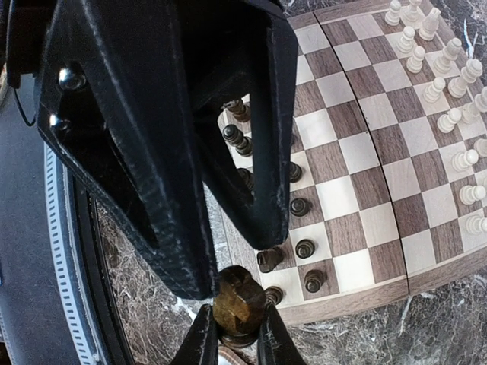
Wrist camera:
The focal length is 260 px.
For the fingertips to meet the dark pawn at (233, 136), what sideways, vertical and forward/back shift is required? No need to be exact. Answer in a sentence.
The move that takes the tool tip to the dark pawn at (233, 136), in its own frame, is 3 millimetres to the left, 37 millimetres up and 123 millimetres forward.

Find: distance between gripper tips and the chessboard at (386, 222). No need to be exact. Answer in a sentence.
The chessboard lies roughly 150 millimetres from the fingertips.

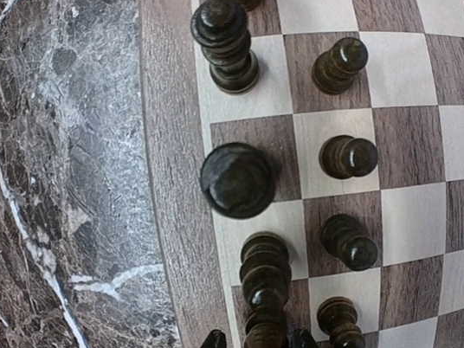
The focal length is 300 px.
For the fingertips to meet the chessboard at (445, 98), what sideways, vertical and forward/back shift is required? No need to be exact. Answer in a sentence.
The move that takes the tool tip to the chessboard at (445, 98), in its own frame, is 75 millimetres to the right, 79 millimetres up and 44 millimetres forward.

Find: distance between gripper tips and the pawn at (336, 69). No need to be exact. Answer in a sentence.
The pawn at (336, 69) lies roughly 92 millimetres from the fingertips.

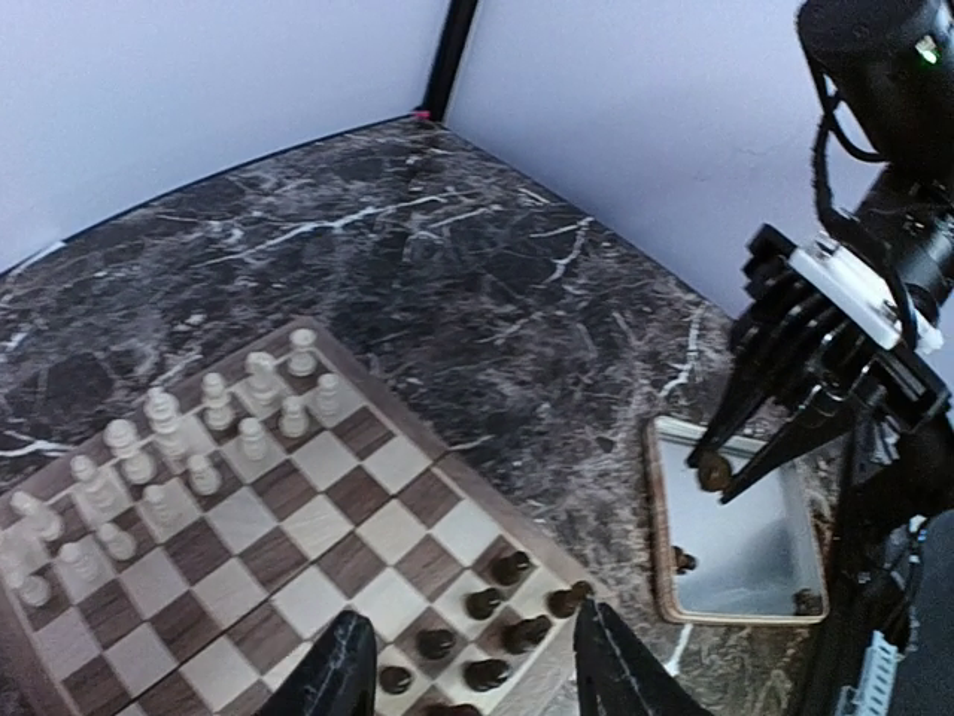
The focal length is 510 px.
Find: distance between gripper tips and the board at (359, 515). No need to be exact. Answer in a sentence.
The board at (359, 515) lies roughly 192 millimetres from the fingertips.

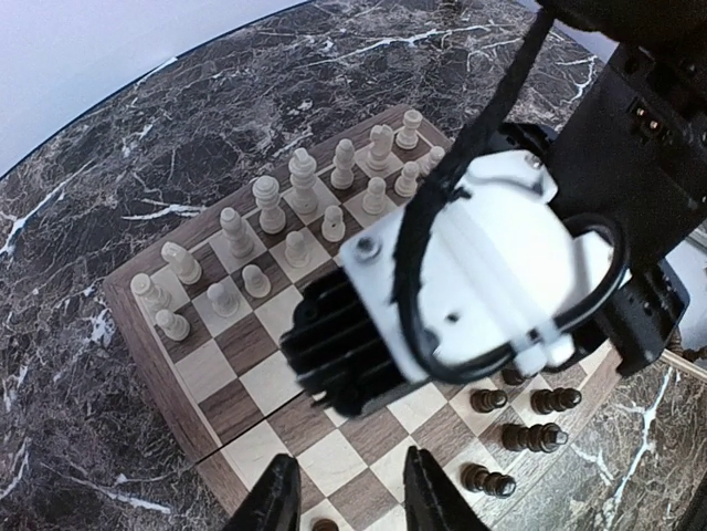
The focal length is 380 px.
Find: distance between gripper tips and the dark pawn at (544, 437). No need to be exact. Answer in a sentence.
The dark pawn at (544, 437) lies roughly 128 millimetres from the fingertips.

